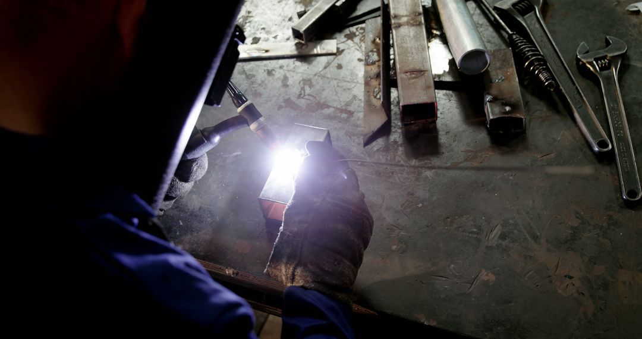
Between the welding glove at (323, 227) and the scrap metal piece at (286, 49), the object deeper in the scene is the scrap metal piece.
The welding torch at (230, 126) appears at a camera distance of 70.7 cm.
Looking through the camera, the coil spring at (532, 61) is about 77.2 cm away.
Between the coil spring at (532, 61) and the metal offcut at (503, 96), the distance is 9.0 cm.
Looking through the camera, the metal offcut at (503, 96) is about 74.6 cm away.
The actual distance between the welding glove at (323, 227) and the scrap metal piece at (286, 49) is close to 48.2 cm.
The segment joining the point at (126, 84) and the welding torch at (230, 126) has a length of 28.0 cm.
